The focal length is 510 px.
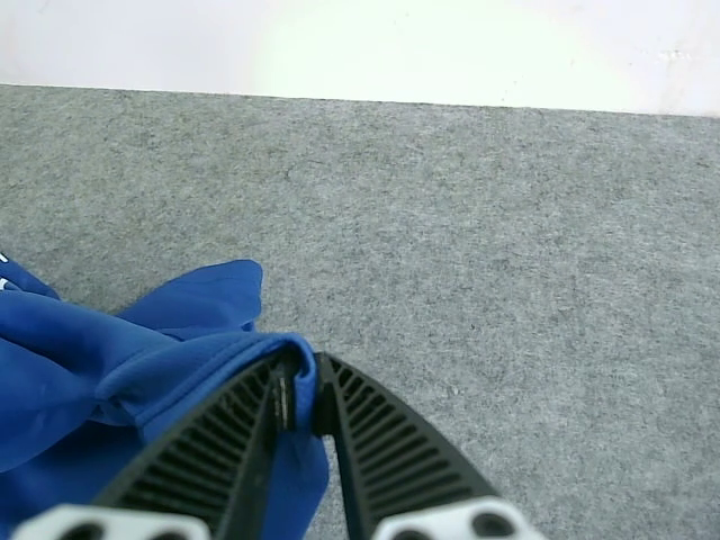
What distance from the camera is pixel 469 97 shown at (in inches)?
16.92

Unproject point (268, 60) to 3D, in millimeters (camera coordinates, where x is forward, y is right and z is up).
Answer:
(421, -69, 168)

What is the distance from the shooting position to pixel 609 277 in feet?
1.106

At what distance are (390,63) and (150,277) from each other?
250 mm

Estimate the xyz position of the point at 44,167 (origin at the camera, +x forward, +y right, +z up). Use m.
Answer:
(0.393, -0.237, 0.075)

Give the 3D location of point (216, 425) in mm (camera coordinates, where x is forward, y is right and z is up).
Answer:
(99, -26, -31)

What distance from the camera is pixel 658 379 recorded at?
0.297 meters

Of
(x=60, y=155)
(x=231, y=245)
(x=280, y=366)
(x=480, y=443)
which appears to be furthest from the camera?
(x=60, y=155)

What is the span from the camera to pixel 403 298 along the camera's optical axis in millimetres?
329

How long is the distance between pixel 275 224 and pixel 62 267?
0.144 meters

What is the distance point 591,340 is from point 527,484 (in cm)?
9.8

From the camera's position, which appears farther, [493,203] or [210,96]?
[210,96]

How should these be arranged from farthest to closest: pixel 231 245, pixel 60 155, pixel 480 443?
pixel 60 155
pixel 231 245
pixel 480 443

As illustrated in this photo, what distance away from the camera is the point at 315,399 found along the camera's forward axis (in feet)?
0.405

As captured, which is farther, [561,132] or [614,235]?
[561,132]

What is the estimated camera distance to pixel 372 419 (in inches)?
4.01

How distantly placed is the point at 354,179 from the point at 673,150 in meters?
0.253

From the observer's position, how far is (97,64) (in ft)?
1.422

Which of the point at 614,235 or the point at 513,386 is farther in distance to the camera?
the point at 614,235

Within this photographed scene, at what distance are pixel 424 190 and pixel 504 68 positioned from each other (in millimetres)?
127

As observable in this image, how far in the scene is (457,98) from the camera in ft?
1.415

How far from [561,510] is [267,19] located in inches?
15.26

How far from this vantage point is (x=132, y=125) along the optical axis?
42.0 centimetres
